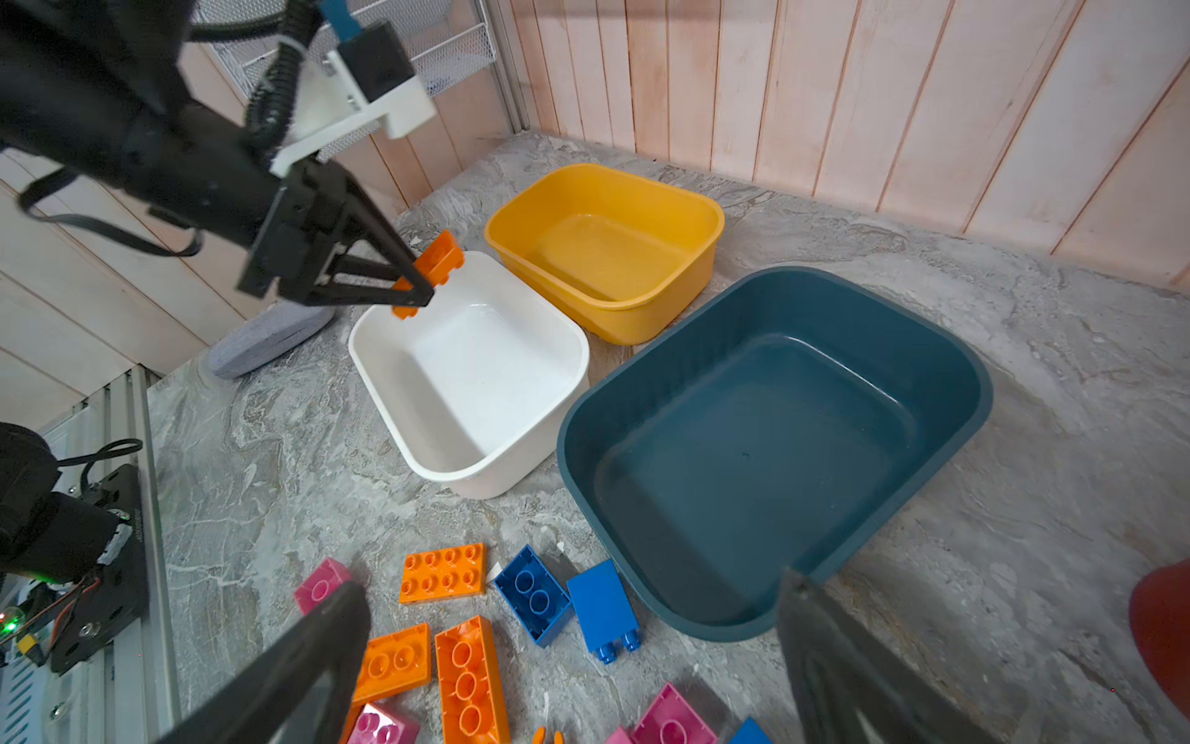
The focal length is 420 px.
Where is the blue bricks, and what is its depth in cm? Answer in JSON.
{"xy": [535, 596], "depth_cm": 27.1}
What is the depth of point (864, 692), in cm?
6.9
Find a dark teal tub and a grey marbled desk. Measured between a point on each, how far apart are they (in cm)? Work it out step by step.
Dark teal tub: at (772, 451), depth ≈ 30.3 cm
Grey marbled desk: at (895, 258), depth ≈ 38.5 cm
Difference in the image plane ≈ 21.8 cm
Depth difference = 38.5 - 30.3 = 8.2 cm
Straight-line distance = sqrt(difference in the image plane^2 + depth difference^2) = sqrt(21.8^2 + 8.2^2) = 23.3 cm
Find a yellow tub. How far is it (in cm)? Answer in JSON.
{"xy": [605, 258], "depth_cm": 48.0}
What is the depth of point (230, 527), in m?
0.389
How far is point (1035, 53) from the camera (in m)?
0.319
